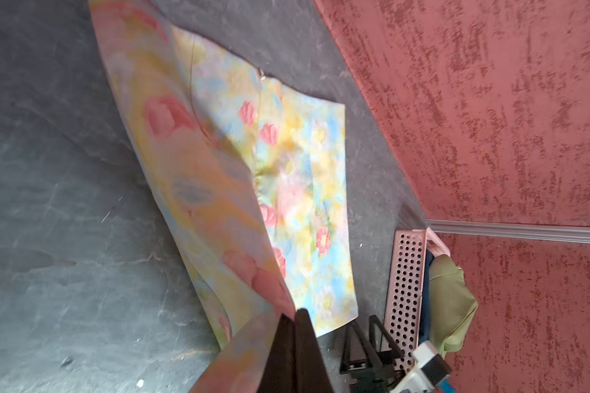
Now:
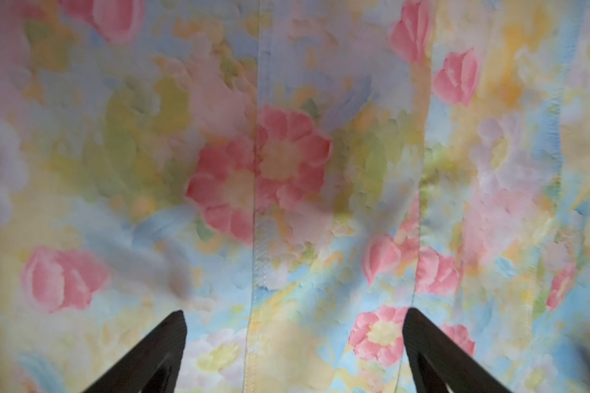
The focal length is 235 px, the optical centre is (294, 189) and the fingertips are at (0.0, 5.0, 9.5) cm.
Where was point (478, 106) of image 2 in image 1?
[278, 147]
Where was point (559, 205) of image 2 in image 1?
[313, 195]
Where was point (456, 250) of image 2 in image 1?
[274, 206]
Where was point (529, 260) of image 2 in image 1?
[306, 222]
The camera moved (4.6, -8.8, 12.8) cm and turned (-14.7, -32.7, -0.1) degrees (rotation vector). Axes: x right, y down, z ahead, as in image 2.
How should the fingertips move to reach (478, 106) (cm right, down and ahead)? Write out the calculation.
Match in image 1: (278, 147)
Lens distortion: small
With the camera's turn undone = (278, 147) rotated by (14.7, 32.7, 0.1) degrees = (430, 67)
Shift in x = 430 − 478 = -48 px
Pixels from centre = 430 − 294 = 136 px
Depth = (focal length × move right − pixels from centre × move ahead) ÷ shift = (235 × 4.6 − 136 × 12.8) ÷ (-48) = (1081 − 1740.8) ÷ (-48) = -659.8 ÷ (-48) = 13.7 cm
Right of the camera ≈ 10.8 cm
Down from the camera ≈ -4.6 cm
From the fingertips = (right, down, depth) − fingertips = (10.8, -4.6, 13.7) − (0.0, 5.0, 9.5) = (10.8, -9.6, 4.2) cm
Between the fingers? no
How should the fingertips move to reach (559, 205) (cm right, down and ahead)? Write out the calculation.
Match in image 1: (313, 195)
Lens distortion: small
With the camera's turn undone = (313, 195) rotated by (14.7, 32.7, 0.1) degrees = (478, 125)
Shift in x = 478 − 559 = -81 px
Pixels from centre = 478 − 294 = 184 px
Depth = (focal length × move right − pixels from centre × move ahead) ÷ shift = (235 × 4.6 − 184 × 12.8) ÷ (-81) = (1081 − 2355.2) ÷ (-81) = -1274.2 ÷ (-81) = 15.7 cm
Right of the camera = (x − centre x) × depth ÷ focal length = (559 − 294) × 15.7 ÷ 235 = 17.7 cm
Down from the camera = (y − centre y) × depth ÷ focal length = (205 − 189) × 15.7 ÷ 235 = 1.1 cm
From the fingertips = (right, down, depth) − fingertips = (17.7, 1.1, 15.7) − (0.0, 5.0, 9.5) = (17.7, -3.9, 6.2) cm
Between the fingers? no
